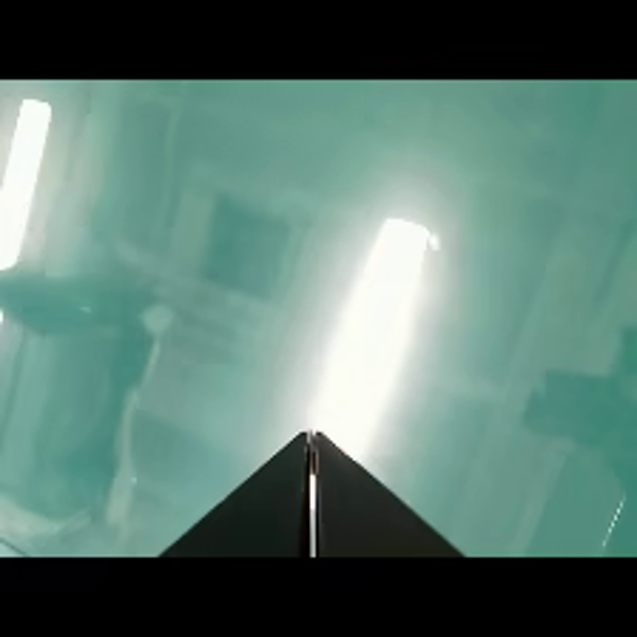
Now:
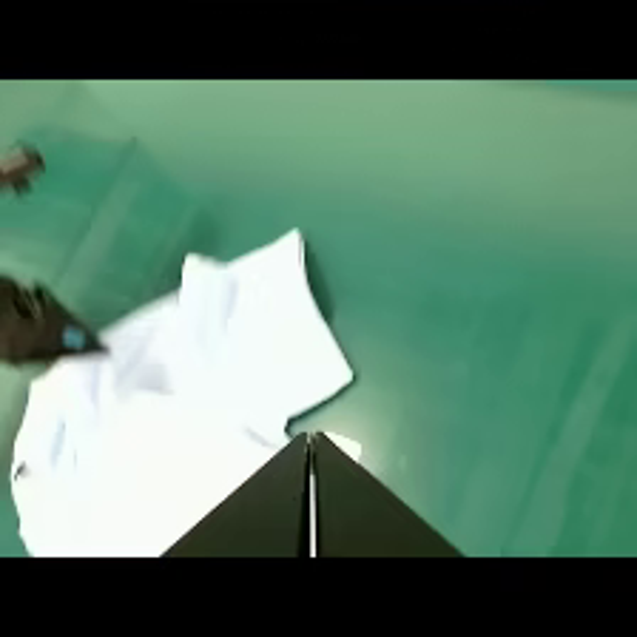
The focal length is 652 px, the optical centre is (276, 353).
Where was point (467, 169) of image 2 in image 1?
out of view
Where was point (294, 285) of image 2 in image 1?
out of view
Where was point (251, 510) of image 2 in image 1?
on the gripper
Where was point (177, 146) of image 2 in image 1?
out of view
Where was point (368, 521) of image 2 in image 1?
on the gripper
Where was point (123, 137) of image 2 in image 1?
out of view
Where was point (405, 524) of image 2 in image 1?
on the gripper
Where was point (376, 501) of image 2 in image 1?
on the gripper
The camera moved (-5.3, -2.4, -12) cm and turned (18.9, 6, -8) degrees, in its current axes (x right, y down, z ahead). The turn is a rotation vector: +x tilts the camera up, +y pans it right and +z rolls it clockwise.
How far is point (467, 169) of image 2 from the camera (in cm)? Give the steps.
Same point in image 1: out of view, so can't triangulate
Depth by eye ~ 58.1 cm
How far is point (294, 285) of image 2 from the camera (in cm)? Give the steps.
Same point in image 1: out of view, so can't triangulate
Depth by eye ~ 57.2 cm
